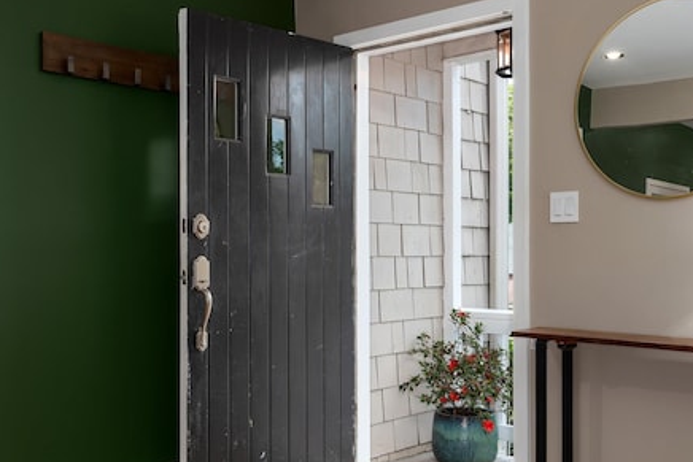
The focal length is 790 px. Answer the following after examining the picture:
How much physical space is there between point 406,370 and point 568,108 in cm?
195

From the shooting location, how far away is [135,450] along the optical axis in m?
3.46

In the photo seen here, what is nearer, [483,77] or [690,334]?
[690,334]

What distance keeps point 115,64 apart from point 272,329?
1307mm

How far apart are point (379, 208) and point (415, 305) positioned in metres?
0.65

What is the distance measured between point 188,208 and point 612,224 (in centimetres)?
165

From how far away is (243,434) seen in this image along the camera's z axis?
3.36 m

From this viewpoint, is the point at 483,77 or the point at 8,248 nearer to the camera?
the point at 8,248

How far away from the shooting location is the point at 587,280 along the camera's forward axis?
305cm

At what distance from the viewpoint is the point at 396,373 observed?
4425 millimetres

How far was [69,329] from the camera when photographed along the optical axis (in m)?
3.26

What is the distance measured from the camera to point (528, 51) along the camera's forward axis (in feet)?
10.6

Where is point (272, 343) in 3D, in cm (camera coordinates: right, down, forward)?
(-32, 50, 349)

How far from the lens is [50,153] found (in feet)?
10.6

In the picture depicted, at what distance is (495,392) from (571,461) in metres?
1.32

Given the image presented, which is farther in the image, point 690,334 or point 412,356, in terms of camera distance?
point 412,356

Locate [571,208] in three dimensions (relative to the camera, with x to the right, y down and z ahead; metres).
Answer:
(0.88, -0.09, 3.09)

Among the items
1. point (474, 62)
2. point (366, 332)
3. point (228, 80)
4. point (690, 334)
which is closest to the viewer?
point (690, 334)

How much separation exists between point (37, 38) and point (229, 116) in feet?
2.61

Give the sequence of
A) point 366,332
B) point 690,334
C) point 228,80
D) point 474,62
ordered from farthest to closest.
point 474,62 → point 366,332 → point 228,80 → point 690,334

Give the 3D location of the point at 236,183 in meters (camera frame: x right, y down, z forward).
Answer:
(-0.46, -0.20, 3.35)

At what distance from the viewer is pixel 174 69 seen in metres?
3.59

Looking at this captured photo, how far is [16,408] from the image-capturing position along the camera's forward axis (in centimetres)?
310
